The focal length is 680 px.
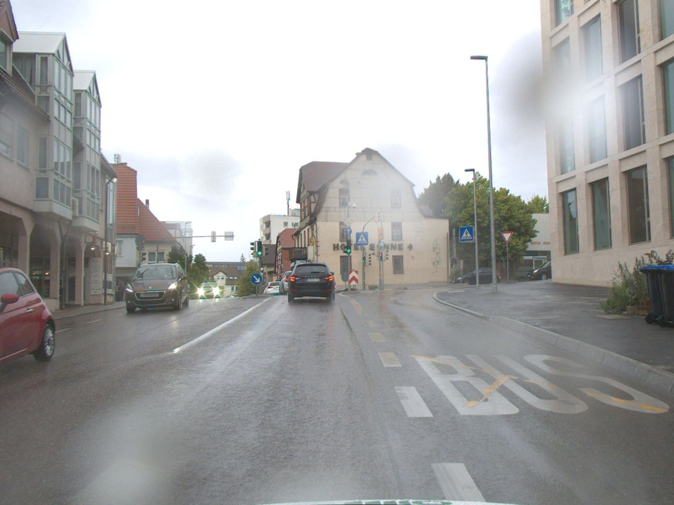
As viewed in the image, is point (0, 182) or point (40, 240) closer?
point (0, 182)

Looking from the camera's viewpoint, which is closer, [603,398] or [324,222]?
[603,398]

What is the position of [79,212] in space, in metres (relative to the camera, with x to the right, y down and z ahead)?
(-10.33, -1.52, 27.71)

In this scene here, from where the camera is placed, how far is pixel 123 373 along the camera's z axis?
9404 mm

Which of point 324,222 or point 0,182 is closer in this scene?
point 0,182

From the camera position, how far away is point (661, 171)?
90.3 feet

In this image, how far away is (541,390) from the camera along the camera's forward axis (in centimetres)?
770

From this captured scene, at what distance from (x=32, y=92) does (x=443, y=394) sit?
2194cm

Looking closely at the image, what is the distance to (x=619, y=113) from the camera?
30.5m

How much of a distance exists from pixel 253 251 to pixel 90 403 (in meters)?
31.9

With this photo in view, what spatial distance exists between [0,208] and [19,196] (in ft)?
5.46

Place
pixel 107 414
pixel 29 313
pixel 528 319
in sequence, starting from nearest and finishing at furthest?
pixel 107 414, pixel 29 313, pixel 528 319

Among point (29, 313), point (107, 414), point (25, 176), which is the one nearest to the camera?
point (107, 414)

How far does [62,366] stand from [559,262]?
95.1ft

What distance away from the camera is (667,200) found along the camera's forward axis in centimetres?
2742

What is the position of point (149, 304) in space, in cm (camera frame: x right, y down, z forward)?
(-638, 171, 2348)

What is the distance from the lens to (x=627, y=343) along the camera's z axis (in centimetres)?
1023

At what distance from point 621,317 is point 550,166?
75.5 feet

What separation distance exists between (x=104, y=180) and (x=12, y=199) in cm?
1150

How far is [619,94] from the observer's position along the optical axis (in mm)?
30514

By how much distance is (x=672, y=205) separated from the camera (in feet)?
89.8

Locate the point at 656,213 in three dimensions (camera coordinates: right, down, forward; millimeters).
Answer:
(13288, -1558, 27776)

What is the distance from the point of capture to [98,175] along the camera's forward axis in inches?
1204
